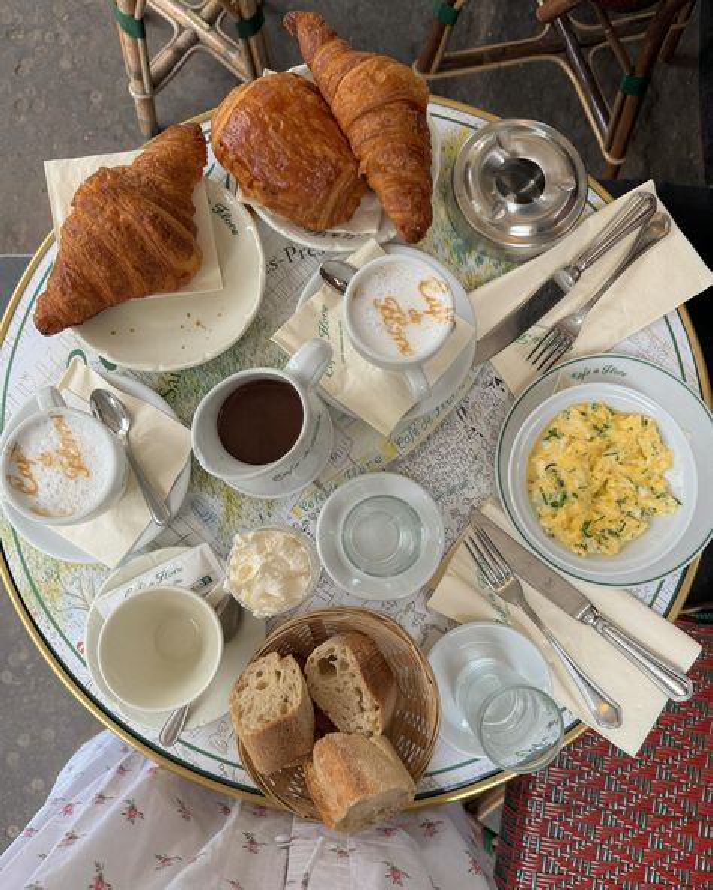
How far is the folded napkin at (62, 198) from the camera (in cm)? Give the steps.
Edges: (52, 223), (212, 223)
Real size ≈ 21.0 cm
Apparent size = 212 − 52 = 160 px
Focal length ≈ 780 px
Depth = focal length × real size / apparent size = 780 × 21.0 / 160 = 102.4 cm
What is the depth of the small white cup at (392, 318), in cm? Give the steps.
Edges: (415, 257), (415, 401)
Real size ≈ 16.7 cm
Apparent size = 401 − 257 = 144 px
Depth = focal length × real size / apparent size = 780 × 16.7 / 144 = 90.5 cm
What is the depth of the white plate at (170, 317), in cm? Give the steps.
Edges: (251, 217), (116, 366)
Real size ≈ 26.6 cm
Apparent size = √((251 − 116)² + (366 − 217)²) = 201 px
Depth = focal length × real size / apparent size = 780 × 26.6 / 201 = 103.2 cm
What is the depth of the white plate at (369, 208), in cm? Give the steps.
Edges: (238, 198), (438, 133)
Real size ≈ 27.6 cm
Apparent size = √((438 − 238)² + (198 − 133)²) = 210 px
Depth = focal length × real size / apparent size = 780 × 27.6 / 210 = 102.5 cm
